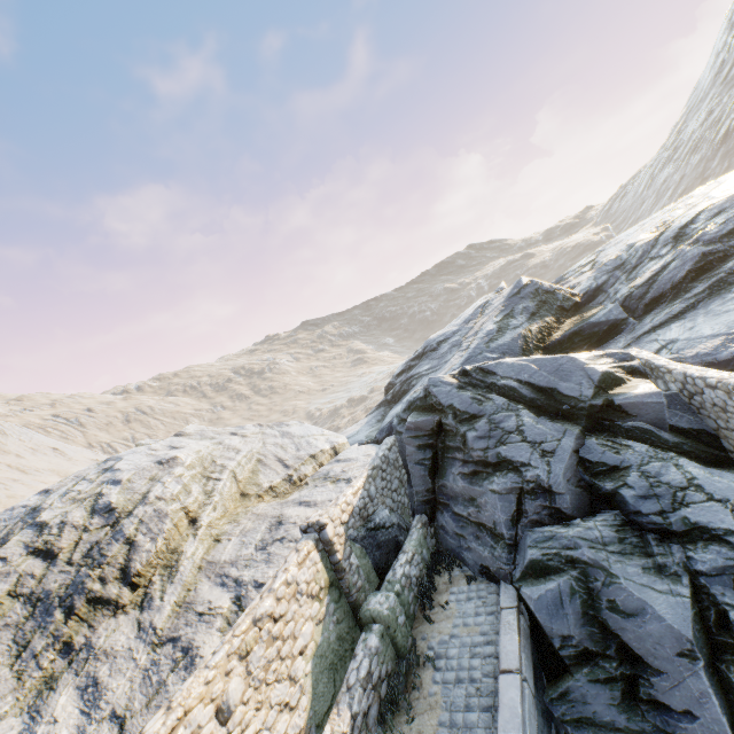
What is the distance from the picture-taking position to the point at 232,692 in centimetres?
537

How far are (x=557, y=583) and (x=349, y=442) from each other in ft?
39.9

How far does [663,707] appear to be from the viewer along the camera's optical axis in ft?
20.2

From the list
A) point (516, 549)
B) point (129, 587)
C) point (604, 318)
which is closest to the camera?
point (516, 549)

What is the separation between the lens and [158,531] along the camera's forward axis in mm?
10914

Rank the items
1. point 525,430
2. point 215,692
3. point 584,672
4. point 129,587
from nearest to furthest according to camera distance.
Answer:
point 215,692 → point 584,672 → point 525,430 → point 129,587

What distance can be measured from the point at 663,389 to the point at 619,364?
1180mm

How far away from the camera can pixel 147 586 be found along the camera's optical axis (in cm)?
967

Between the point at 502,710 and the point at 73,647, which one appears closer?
the point at 502,710

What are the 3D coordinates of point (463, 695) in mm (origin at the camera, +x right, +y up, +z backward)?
(1703, -5774, -6449)

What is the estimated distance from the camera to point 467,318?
18.9m

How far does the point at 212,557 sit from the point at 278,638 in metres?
5.02

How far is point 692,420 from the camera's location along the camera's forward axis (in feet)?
27.4

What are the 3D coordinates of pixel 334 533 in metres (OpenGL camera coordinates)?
(-0.74, -3.78, -8.32)

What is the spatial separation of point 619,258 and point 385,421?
533 inches

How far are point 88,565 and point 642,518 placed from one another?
13401mm

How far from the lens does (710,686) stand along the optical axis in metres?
5.70

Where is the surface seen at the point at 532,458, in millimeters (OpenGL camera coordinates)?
(3807, -2094, -8430)

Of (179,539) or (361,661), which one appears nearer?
(361,661)

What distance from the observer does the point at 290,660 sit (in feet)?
21.0

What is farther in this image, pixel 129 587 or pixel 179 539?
pixel 179 539

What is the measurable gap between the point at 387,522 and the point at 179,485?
7.80 m

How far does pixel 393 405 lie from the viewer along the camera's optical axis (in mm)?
21344
